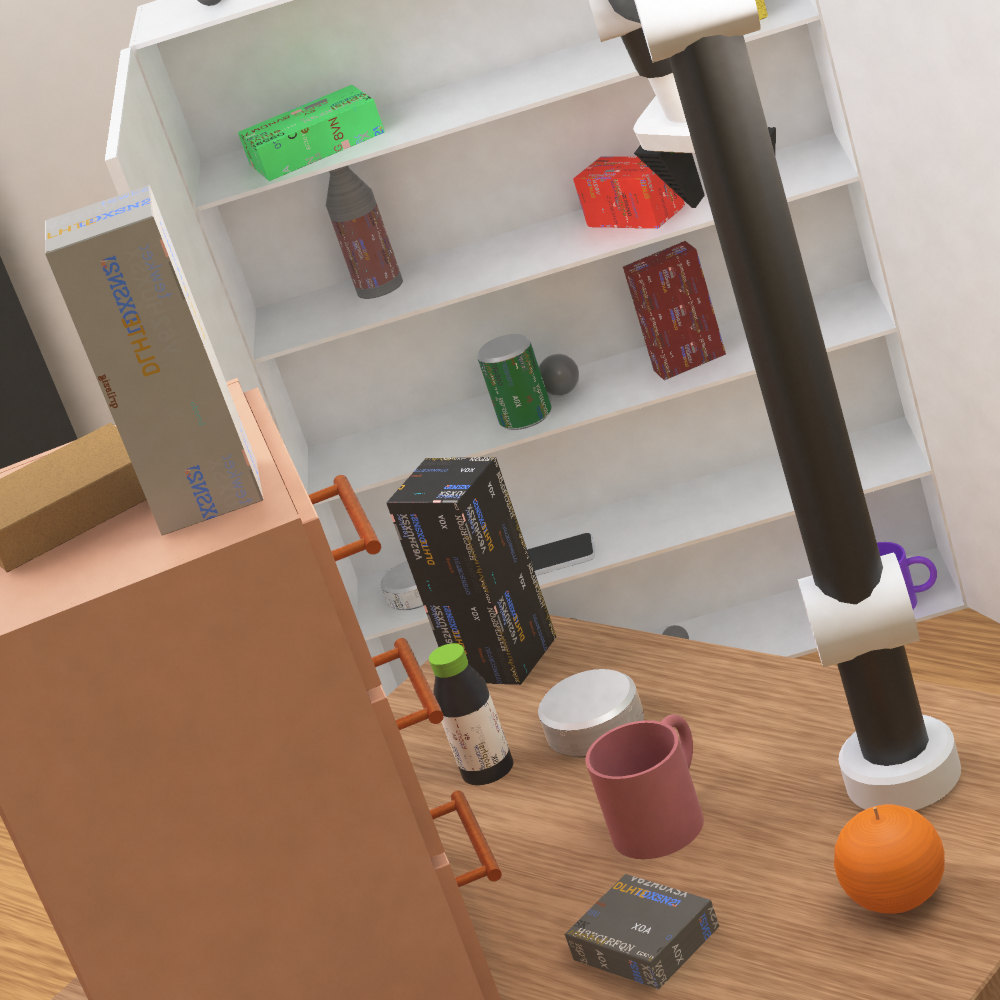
The range from the camera to pixel column 25, row 109 is 4.21 metres.
In this photo, of pixel column 376, row 393 and the can @ column 587, row 709, the more distant one is pixel column 376, row 393.
The box @ column 153, row 359 lies at roughly 1.63 metres from the camera.
Behind pixel column 177, row 906, at a greater camera distance, sits pixel column 788, row 503, by 1.73 metres.
Comparing pixel column 448, row 827 and pixel column 422, row 622, the more distant object is pixel column 422, row 622.
From the look of it, pixel column 625, row 716 is 2.11 metres from the camera.
The vector from the box @ column 153, row 359 to the can @ column 587, row 709 has a length of 0.62 metres.
